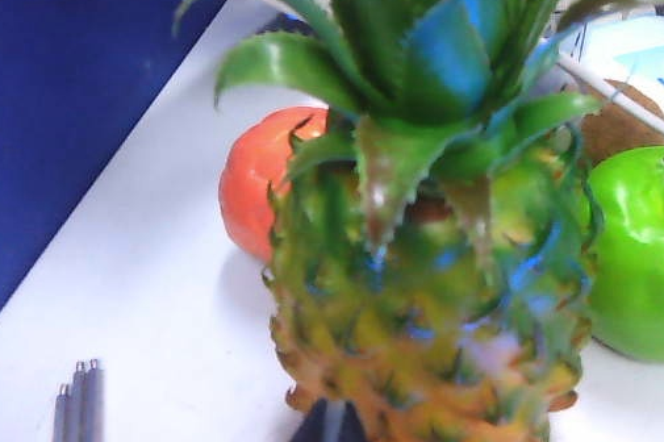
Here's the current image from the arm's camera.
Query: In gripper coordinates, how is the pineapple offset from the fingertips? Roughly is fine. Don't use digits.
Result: Right two centimetres, up zero centimetres, forward four centimetres
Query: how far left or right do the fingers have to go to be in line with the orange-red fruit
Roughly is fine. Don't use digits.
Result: Left five centimetres
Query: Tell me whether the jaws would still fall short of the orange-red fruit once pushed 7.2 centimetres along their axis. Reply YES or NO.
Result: YES
